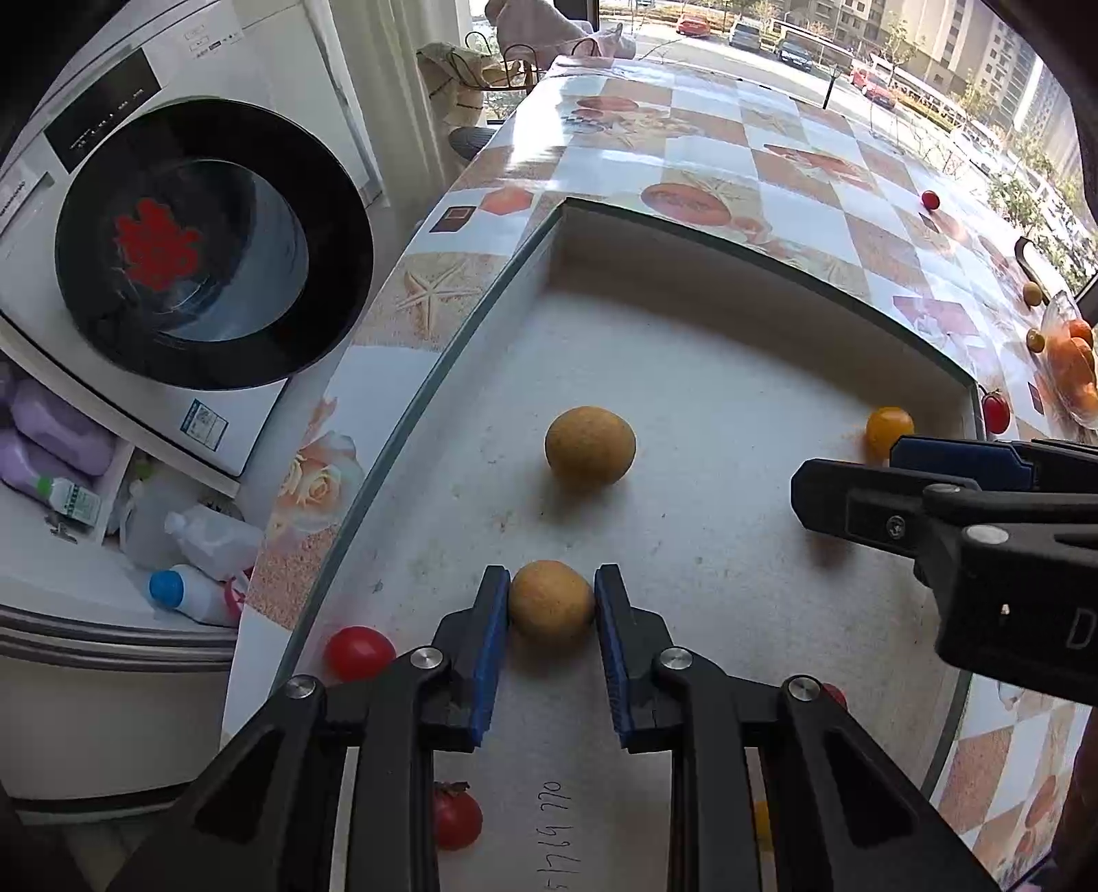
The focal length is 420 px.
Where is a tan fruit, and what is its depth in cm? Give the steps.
Pixel: (550, 602)
Opposite edges: (551, 560), (551, 644)
Apparent size = 644 - 560 = 84 px
Actual size: about 2.3 cm
Distance from the camera = focal length * actual size / apparent size = 420 * 2.3 / 84 = 11.5 cm
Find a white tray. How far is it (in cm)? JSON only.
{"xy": [741, 370], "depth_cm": 15.6}
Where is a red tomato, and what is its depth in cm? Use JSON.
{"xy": [356, 652], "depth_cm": 11.0}
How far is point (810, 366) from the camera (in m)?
0.156
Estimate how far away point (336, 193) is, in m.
0.328
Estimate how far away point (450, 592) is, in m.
0.132
